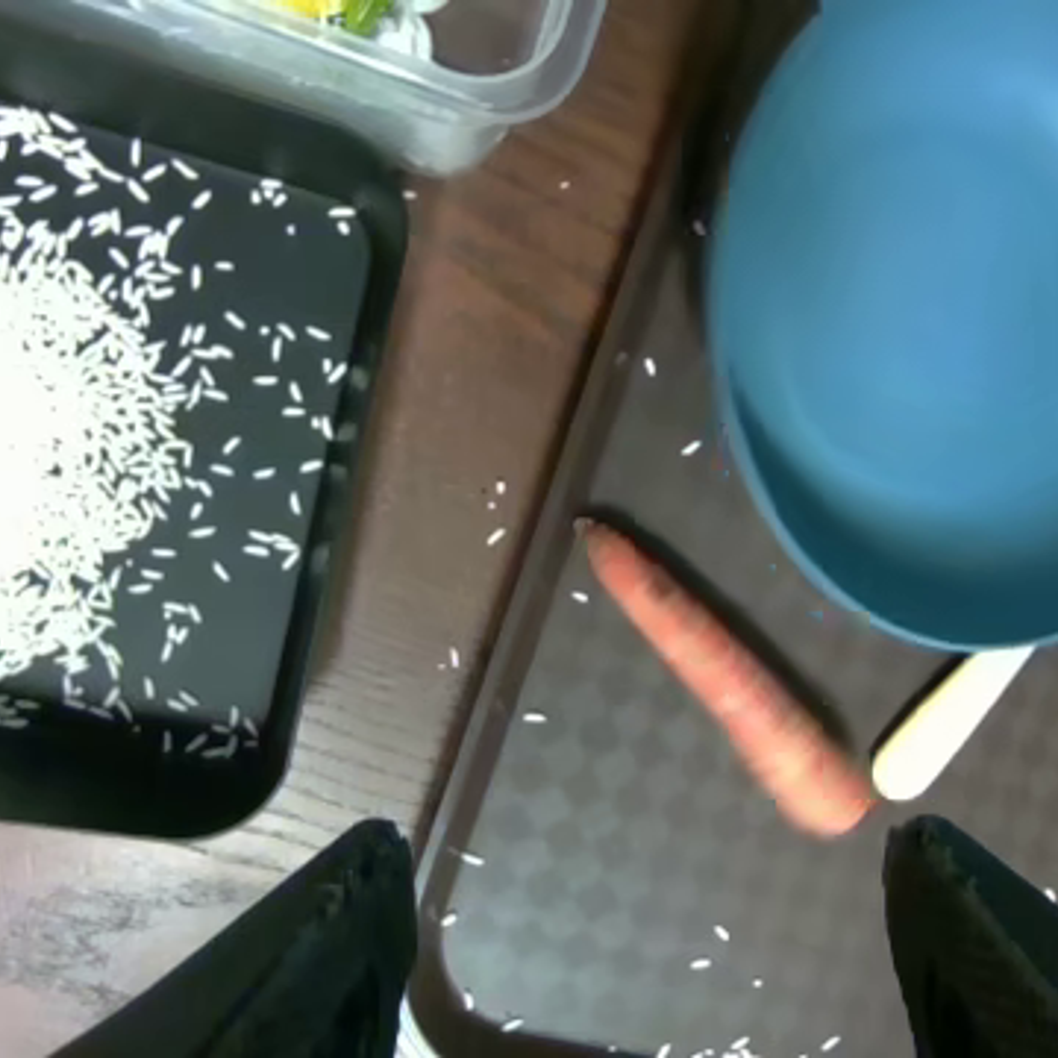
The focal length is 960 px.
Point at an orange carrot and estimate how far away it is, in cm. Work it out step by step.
Pixel: (821, 792)
Edge pixels: (583, 520), (850, 825)
Apparent size = sqrt((850 - 583)**2 + (825 - 520)**2) = 405 px
Actual size ~ 14.0 cm
Distance = focal length * actual size / apparent size = 960 * 14.0 / 405 = 33.2 cm
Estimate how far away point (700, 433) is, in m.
0.31
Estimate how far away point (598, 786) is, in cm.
30.9
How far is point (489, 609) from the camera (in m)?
0.30
